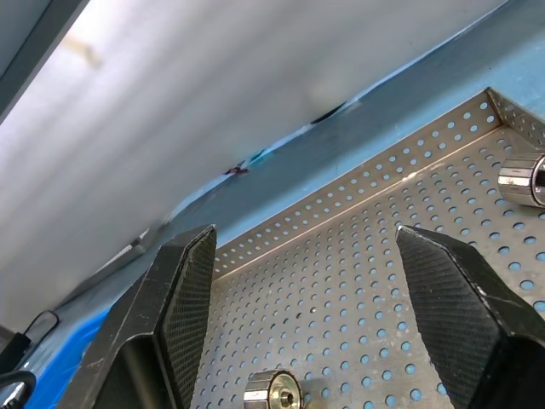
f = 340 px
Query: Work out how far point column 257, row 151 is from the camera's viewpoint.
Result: 78.2 cm
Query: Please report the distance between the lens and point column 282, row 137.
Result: 74.5 cm
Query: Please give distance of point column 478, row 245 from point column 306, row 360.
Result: 14.5 cm
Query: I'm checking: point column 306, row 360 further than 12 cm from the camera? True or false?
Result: true
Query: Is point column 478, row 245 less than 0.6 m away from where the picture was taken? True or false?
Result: true
